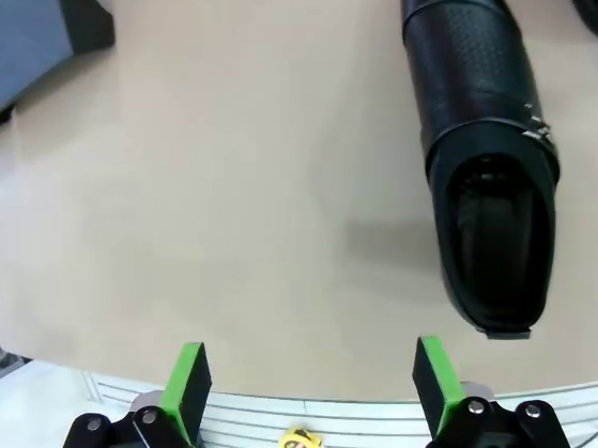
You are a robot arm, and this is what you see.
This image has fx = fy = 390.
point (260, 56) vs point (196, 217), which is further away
point (196, 217)
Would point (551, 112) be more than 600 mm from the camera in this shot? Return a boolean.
false
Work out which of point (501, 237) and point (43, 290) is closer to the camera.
point (501, 237)
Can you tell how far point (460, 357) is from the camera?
293 mm
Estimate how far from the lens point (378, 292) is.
306 mm
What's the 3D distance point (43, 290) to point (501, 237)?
558 mm
